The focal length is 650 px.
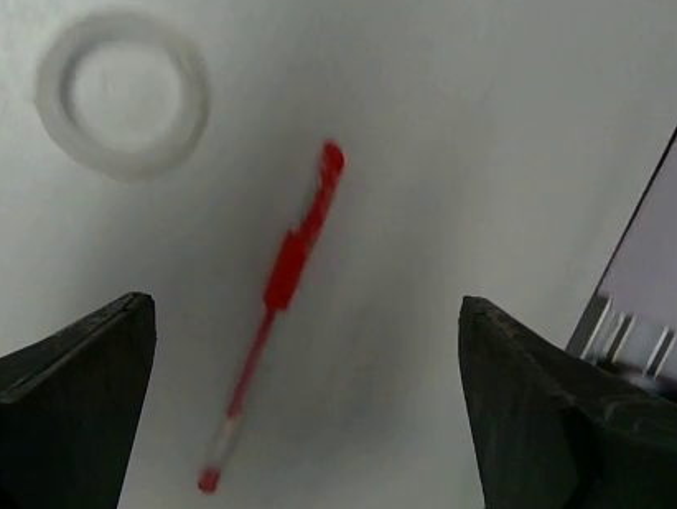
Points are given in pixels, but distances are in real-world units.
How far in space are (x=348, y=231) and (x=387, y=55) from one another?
6.8cm

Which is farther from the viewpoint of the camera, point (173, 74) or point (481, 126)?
point (481, 126)

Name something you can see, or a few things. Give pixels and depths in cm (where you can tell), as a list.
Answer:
- slim red pen [282,282]: 24.6 cm
- white tape ring [122,93]

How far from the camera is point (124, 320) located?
0.127 meters

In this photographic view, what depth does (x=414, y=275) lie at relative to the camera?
0.878 feet

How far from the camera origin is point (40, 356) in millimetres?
103

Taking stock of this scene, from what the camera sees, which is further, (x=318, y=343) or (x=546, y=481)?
(x=318, y=343)

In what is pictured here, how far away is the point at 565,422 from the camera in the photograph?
3.18 inches

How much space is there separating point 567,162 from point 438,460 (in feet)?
0.477

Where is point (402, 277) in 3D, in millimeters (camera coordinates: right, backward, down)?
(26, -266, 9)

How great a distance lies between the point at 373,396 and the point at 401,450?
0.033 meters

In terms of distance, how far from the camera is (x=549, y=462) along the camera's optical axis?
88mm

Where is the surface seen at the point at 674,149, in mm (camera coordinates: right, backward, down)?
(148, -285, -47)

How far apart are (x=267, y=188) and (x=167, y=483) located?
12.8cm

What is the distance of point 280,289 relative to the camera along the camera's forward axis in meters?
0.247

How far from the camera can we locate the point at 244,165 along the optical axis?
0.768 feet

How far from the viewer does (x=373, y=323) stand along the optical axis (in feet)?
0.882

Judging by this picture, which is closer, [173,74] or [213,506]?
[173,74]
